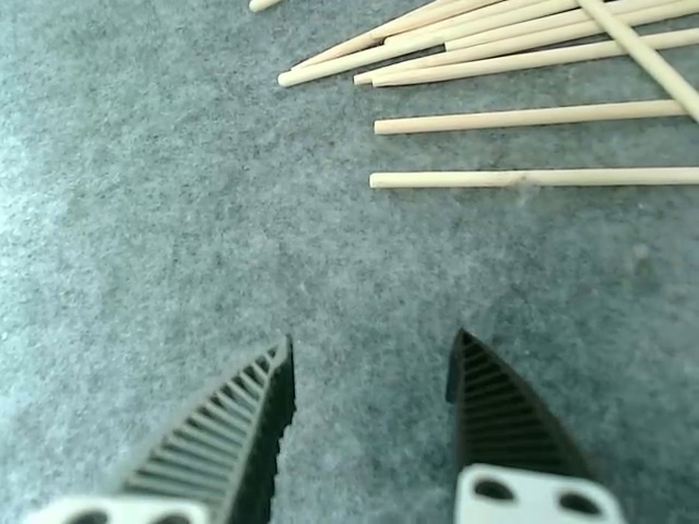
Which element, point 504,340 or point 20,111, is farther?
point 20,111

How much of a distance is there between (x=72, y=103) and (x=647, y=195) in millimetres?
247

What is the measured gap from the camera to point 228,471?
83 millimetres

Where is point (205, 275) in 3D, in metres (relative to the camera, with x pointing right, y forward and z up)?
(-0.053, 0.186, -0.005)

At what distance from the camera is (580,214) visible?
0.545 feet

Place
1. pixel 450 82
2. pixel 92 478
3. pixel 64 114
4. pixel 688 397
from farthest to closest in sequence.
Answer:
pixel 64 114 → pixel 450 82 → pixel 92 478 → pixel 688 397

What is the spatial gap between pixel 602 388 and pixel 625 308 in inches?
1.03

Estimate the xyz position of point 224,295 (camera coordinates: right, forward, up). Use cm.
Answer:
(-4.5, 18.2, -1.2)

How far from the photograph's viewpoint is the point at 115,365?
180 mm

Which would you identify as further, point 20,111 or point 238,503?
point 20,111

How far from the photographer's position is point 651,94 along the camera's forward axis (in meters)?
0.177

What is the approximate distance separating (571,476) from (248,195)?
152 mm

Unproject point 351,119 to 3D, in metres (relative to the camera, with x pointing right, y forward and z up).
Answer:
(0.002, 0.199, 0.058)

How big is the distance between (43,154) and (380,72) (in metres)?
0.158

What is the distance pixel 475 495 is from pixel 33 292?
0.636 feet

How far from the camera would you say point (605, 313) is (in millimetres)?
153

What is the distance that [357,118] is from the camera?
7.84 inches

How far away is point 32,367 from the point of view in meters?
0.186

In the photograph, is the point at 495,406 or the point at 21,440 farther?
the point at 21,440

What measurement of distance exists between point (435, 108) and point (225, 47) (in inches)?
4.14

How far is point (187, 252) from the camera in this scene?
192 mm

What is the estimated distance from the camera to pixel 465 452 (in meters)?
0.086

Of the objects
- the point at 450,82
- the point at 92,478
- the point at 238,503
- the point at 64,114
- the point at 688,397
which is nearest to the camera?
the point at 238,503
